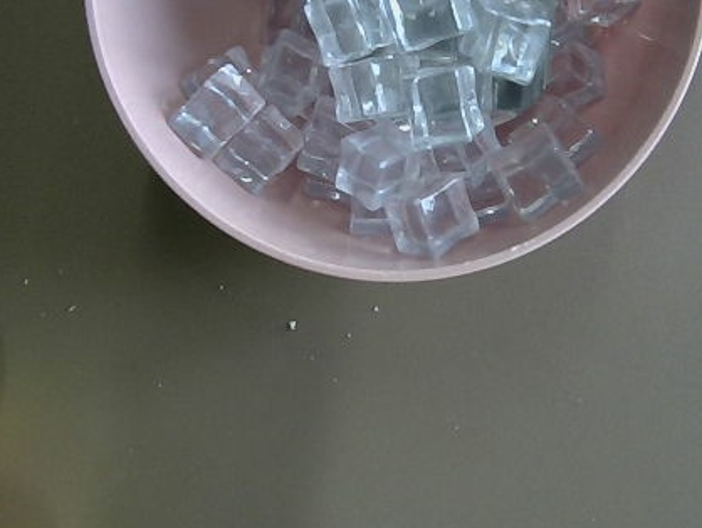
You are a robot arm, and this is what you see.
Point 615,83 or point 163,194, which one's closer? Answer in JSON.
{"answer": "point 615,83"}
how far apart point 467,426 and point 163,194
I need it in inches. Answer in JSON.
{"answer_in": 7}
What's the depth of point 701,434 in this frame, in inches? Answer in JSON.
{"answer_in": 13}
Find the distance between point 377,370 and the camera. I need it in inches. Answer in JSON.
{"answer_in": 14}
Say the depth of point 484,527. I need it in inches. Answer in JSON.
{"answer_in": 13}
